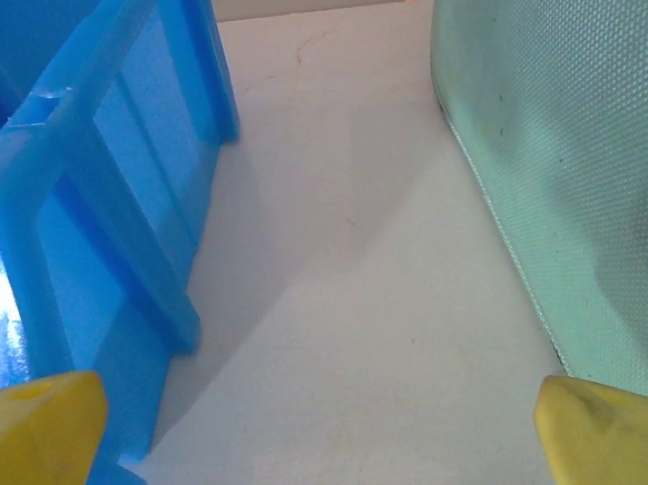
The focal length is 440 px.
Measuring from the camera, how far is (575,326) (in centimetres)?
14.4

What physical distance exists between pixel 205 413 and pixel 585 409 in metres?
0.126

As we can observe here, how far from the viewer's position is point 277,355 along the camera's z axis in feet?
0.564

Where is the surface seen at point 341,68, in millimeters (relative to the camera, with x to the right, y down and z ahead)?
(12, -121, 302)

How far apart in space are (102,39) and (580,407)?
0.140m

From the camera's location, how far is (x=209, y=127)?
0.236 metres

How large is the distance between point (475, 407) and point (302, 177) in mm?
140

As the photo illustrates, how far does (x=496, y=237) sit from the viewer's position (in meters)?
0.199

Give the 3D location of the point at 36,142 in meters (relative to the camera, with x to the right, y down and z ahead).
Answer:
(-0.059, -0.020, 0.087)

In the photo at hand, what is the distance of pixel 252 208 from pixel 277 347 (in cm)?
7.9

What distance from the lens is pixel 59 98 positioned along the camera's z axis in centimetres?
9.7

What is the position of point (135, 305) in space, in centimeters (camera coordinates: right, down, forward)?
(-6.1, 2.0, 14.0)

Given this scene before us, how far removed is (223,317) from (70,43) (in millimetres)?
114

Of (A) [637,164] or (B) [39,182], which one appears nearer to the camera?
(B) [39,182]

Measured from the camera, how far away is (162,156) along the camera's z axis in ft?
0.540

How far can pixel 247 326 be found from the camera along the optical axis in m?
0.181

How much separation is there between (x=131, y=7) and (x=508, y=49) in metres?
0.132

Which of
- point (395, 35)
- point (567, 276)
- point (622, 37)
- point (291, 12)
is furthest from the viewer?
point (291, 12)

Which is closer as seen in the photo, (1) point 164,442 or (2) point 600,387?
(2) point 600,387

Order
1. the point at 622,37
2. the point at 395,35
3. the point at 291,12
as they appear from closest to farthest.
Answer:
the point at 622,37 < the point at 395,35 < the point at 291,12

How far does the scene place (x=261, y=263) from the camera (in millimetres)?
201

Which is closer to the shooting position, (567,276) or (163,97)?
(567,276)

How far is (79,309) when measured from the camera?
0.361ft
